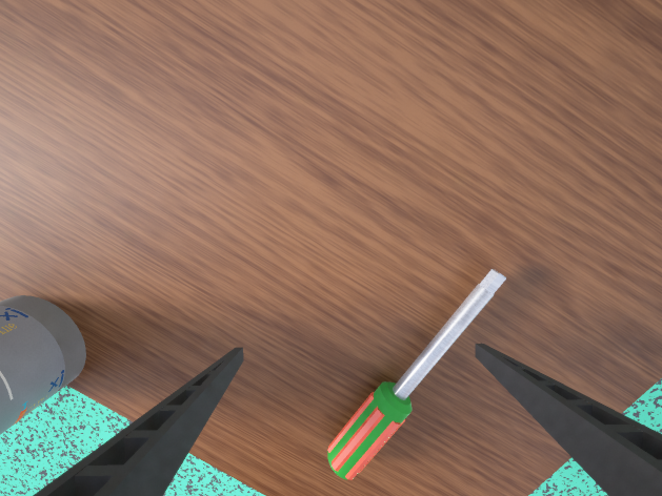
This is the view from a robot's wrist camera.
Seen from the camera, the surface at (303, 321) lies at a depth of 18.1 centimetres.
The distance of the surface at (34, 399) from the screwdriver at (395, 396) is about 19.6 centimetres.
Seen from the camera, the screwdriver at (395, 396) lies at a depth of 17.0 centimetres.
From where the picture was taken, the surface at (133, 111) is about 15.9 centimetres away.
